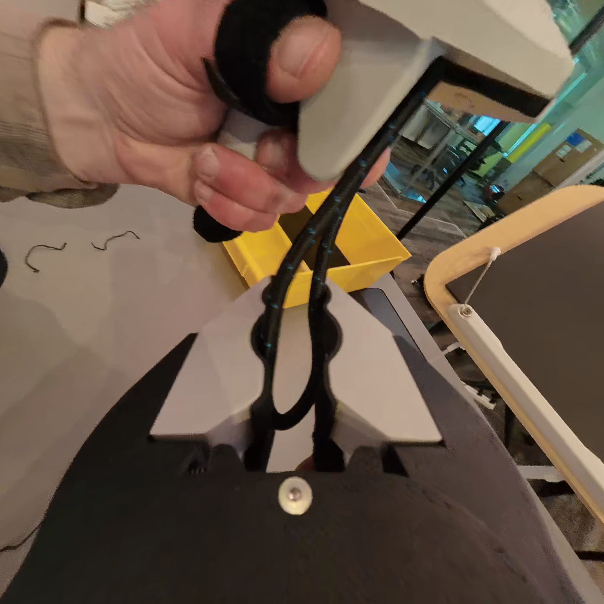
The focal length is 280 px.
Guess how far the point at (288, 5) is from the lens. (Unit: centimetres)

7.8

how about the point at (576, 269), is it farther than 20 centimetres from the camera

yep

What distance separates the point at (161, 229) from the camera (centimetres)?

40.3

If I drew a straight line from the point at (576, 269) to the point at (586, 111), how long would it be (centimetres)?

585.0

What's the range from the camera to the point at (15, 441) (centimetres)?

20.3

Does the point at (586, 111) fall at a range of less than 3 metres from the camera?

nope

